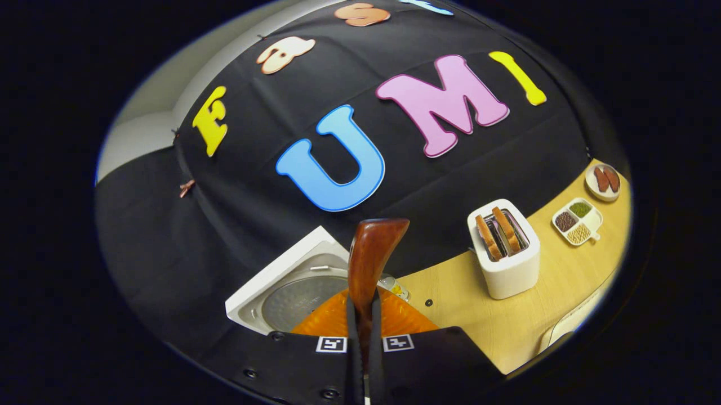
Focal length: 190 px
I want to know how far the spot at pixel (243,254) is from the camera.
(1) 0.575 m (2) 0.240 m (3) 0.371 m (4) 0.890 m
(1)
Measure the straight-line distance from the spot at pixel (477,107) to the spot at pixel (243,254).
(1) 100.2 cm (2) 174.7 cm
(1)
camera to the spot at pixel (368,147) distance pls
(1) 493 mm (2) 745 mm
(1)
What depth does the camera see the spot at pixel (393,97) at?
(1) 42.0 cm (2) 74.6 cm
(1)
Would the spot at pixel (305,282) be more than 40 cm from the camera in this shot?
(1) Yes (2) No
(2)
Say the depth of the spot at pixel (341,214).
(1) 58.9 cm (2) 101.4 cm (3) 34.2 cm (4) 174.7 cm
(1)
